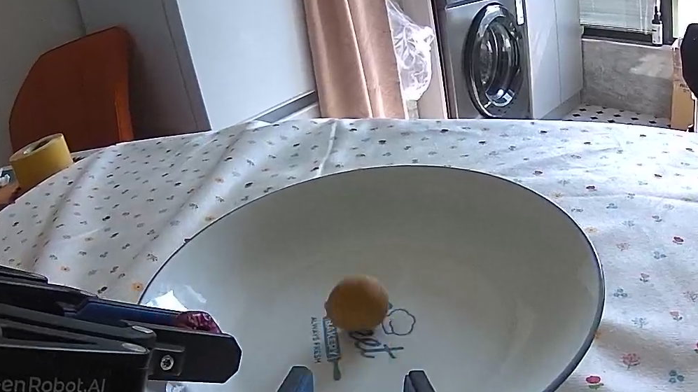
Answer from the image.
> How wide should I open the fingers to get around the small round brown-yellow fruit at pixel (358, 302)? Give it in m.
0.028 metres
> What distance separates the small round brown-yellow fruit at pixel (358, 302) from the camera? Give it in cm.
23.6 centimetres
